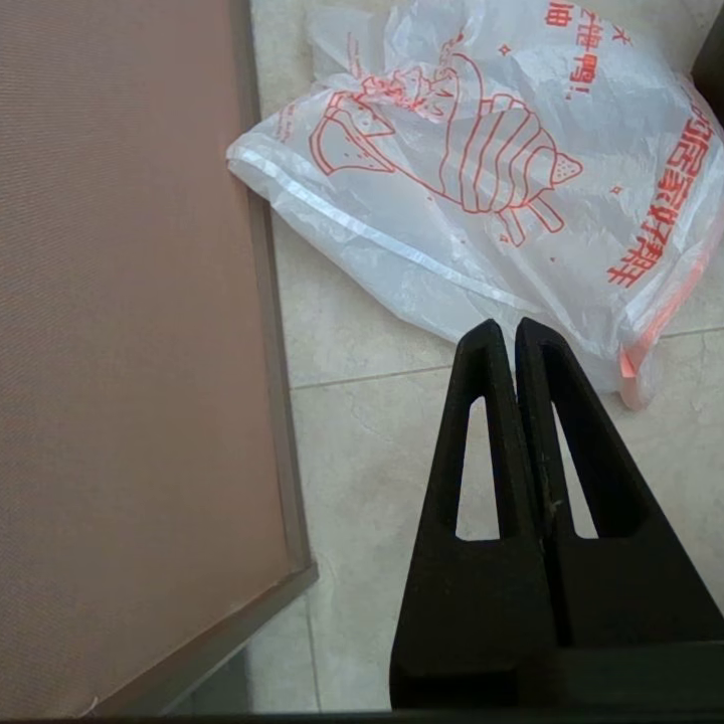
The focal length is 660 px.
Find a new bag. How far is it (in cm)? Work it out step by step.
Location: (497, 172)
Endpoints: (311, 87), (712, 256)
Span in the image = sqrt((712 - 311)^2 + (256 - 87)^2) = 435 px
Actual span ≈ 39.7 cm
Depth = focal length * actual span / span in the image = 660 * 39.7 / 435 = 60.2 cm
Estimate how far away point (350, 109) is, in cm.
61.6
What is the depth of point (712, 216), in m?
0.55
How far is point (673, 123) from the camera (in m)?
0.56
